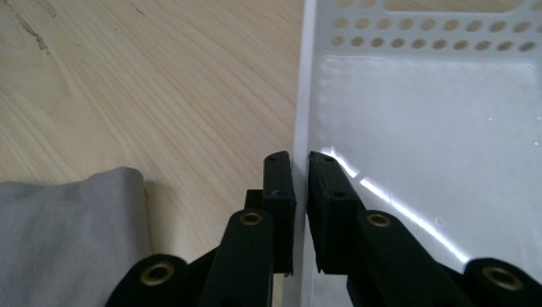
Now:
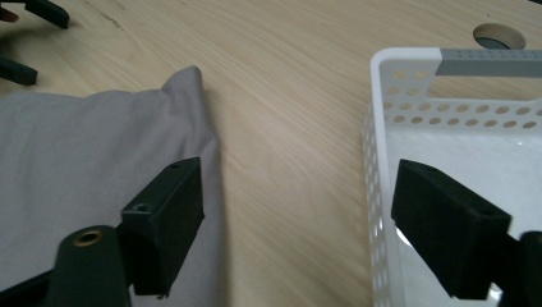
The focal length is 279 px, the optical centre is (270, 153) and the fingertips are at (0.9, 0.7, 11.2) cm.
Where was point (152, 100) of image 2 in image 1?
[64, 210]
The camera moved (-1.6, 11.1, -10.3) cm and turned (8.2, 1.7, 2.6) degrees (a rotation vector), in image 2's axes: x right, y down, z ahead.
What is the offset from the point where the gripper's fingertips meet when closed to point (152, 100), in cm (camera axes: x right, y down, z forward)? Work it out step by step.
In image 1: (64, 210)
Lens distortion: small
With the camera's turn undone = (64, 210) rotated by (-8.2, -1.7, -2.6) degrees = (45, 265)
Parallax in y = 265 - 100 = 165 px
Pixels from centre = 265 - 153 = 112 px
Depth = (focal length * move down - pixels from centre * move ahead) / parallax = (279 * 11.1 - 112 * (-10.3)) / 165 = (3096.9 - (-1153.6)) / 165 = 4250.5 / 165 = 25.8 cm
Right of the camera = (x - centre x) * depth / focal length = (152 - 270) * 25.8 / 279 = -10.9 cm
Down from the camera = (y - centre y) * depth / focal length = (100 - 153) * 25.8 / 279 = -4.9 cm
From the fingertips = (right, down, depth) - fingertips = (-10.9, -4.9, 25.8) - (0.9, 0.7, 11.2) = (-11.8, -5.6, 14.6) cm
Between the fingers? no
